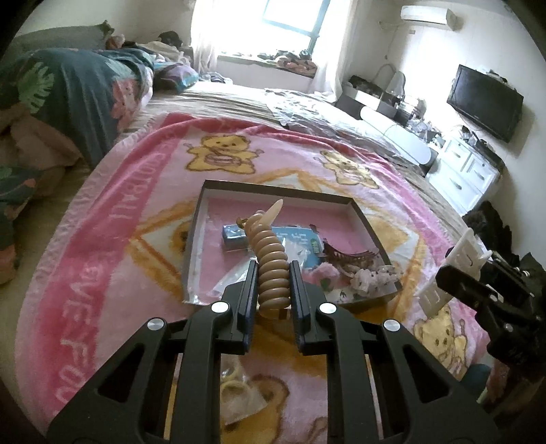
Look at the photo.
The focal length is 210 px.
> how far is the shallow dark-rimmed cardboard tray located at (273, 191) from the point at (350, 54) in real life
about 2.868 m
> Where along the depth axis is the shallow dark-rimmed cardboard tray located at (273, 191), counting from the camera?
about 0.385 m
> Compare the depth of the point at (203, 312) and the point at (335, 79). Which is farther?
the point at (335, 79)
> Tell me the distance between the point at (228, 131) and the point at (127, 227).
about 0.444 m
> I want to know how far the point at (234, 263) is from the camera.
about 0.280 m
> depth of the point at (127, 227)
about 0.278 m
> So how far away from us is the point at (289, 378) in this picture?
about 0.179 m
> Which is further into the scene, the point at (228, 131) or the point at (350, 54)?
the point at (350, 54)
